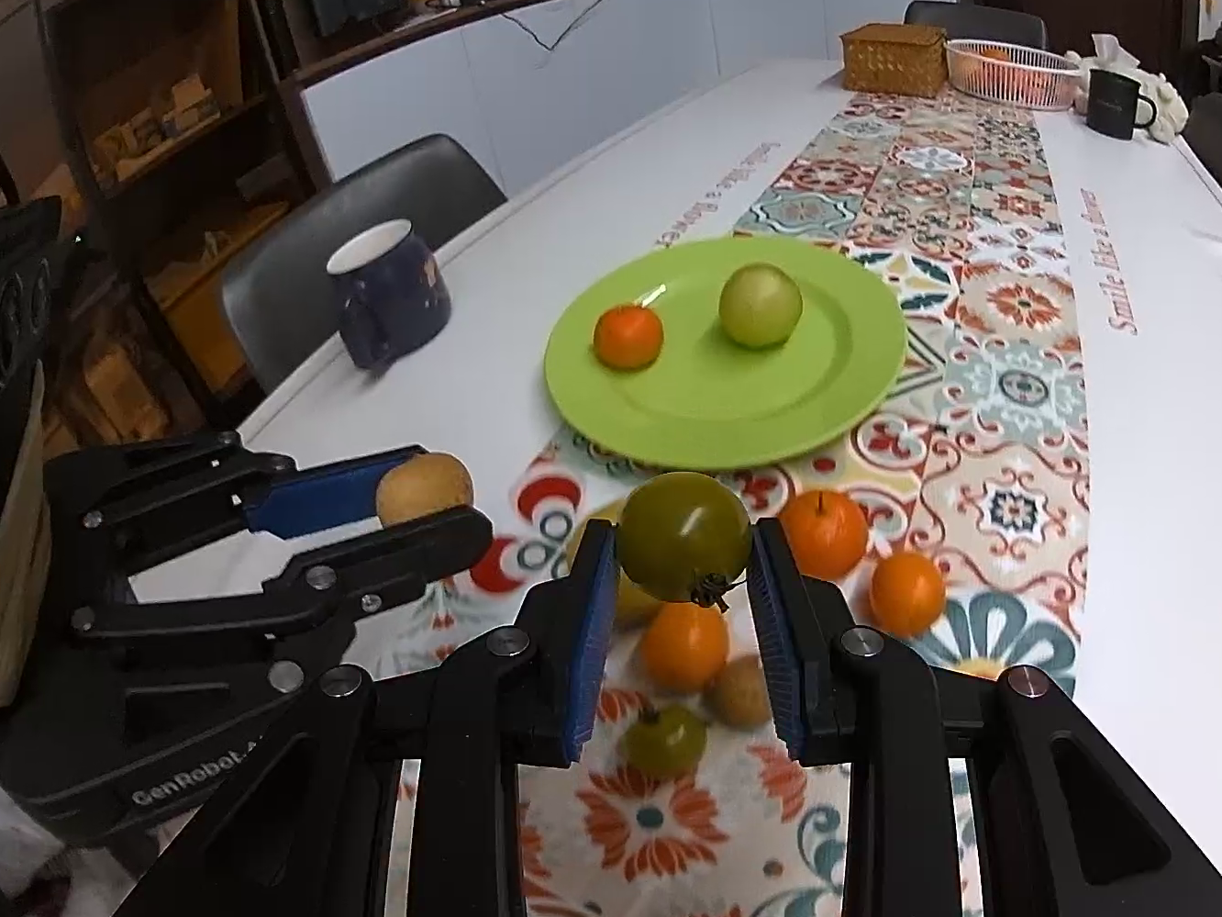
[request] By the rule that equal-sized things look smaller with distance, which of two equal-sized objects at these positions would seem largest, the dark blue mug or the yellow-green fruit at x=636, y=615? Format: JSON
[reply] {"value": "the yellow-green fruit"}
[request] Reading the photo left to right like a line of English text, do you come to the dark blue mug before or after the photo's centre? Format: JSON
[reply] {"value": "before"}
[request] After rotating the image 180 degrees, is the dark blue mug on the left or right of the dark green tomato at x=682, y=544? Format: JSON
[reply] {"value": "right"}
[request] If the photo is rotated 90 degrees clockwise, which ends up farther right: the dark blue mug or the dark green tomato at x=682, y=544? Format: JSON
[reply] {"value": "the dark blue mug"}
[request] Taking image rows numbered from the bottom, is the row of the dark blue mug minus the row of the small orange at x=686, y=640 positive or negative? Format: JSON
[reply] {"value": "positive"}
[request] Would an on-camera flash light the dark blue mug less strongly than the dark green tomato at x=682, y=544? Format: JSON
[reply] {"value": "yes"}
